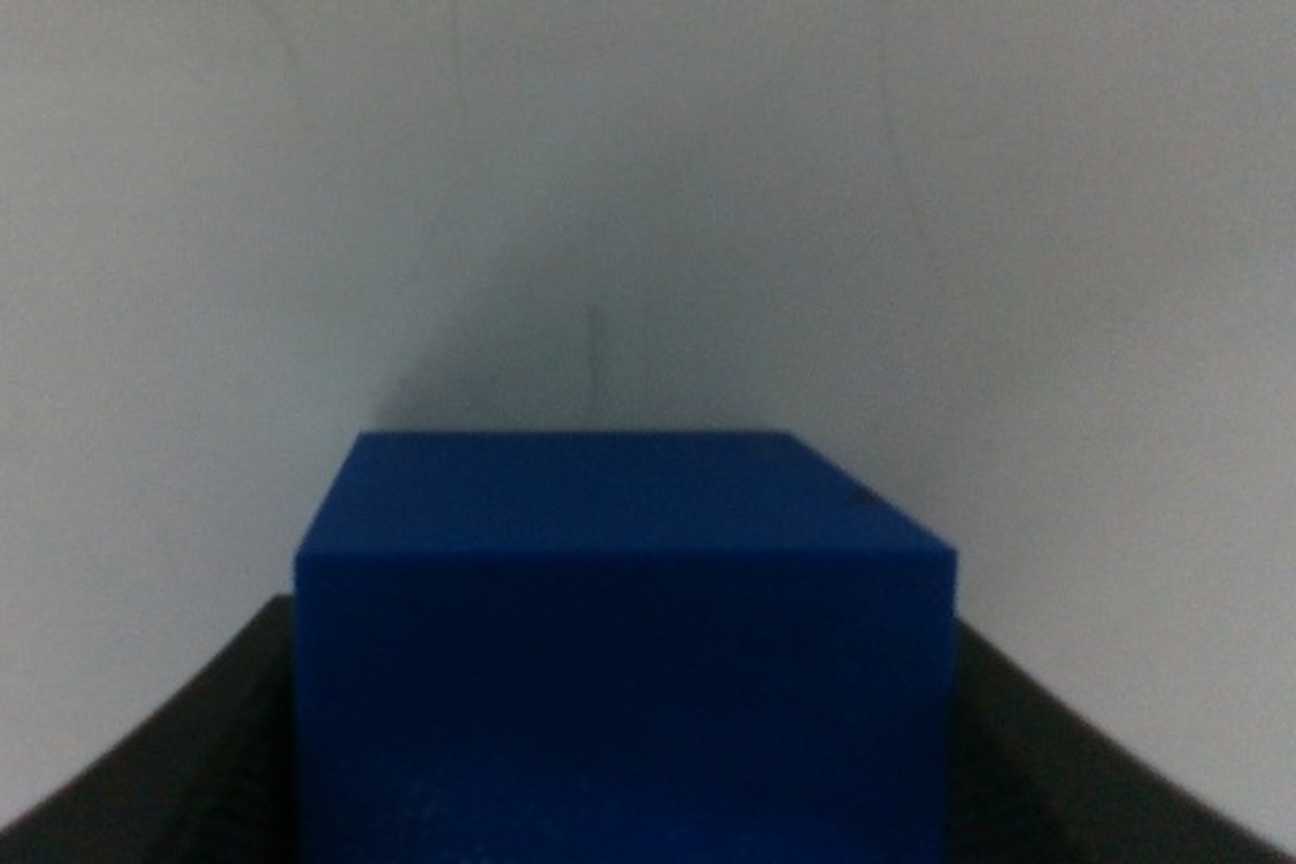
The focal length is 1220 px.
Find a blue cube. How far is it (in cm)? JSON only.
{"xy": [627, 616], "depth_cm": 9.8}
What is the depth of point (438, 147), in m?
0.14
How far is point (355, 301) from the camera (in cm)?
14.1
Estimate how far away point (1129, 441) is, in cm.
14.8
